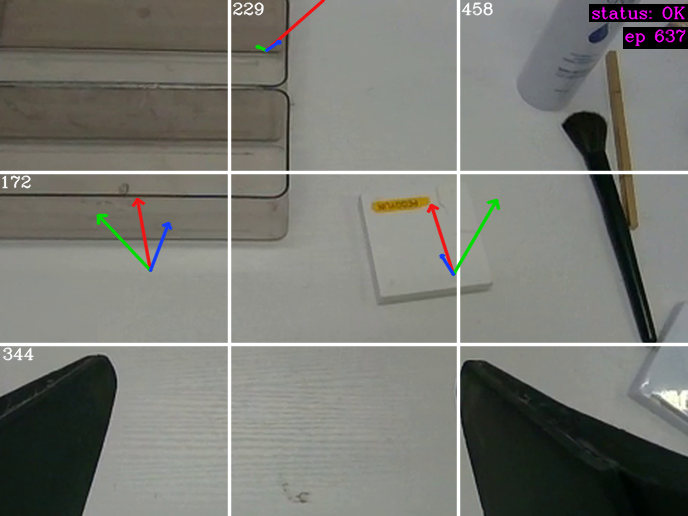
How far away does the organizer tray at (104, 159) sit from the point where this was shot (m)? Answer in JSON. {"value_m": 0.404}
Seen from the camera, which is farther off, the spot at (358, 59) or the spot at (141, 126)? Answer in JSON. {"value": "spot at (358, 59)"}
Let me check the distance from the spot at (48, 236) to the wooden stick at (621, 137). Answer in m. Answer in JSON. {"value_m": 0.408}
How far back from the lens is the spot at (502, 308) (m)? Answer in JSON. {"value_m": 0.386}
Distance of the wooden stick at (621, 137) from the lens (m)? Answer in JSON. {"value_m": 0.444}
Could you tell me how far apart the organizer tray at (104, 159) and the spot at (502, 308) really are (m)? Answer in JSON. {"value_m": 0.289}
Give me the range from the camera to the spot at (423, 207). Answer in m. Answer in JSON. {"value_m": 0.398}
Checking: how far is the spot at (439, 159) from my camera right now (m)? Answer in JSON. {"value_m": 0.428}
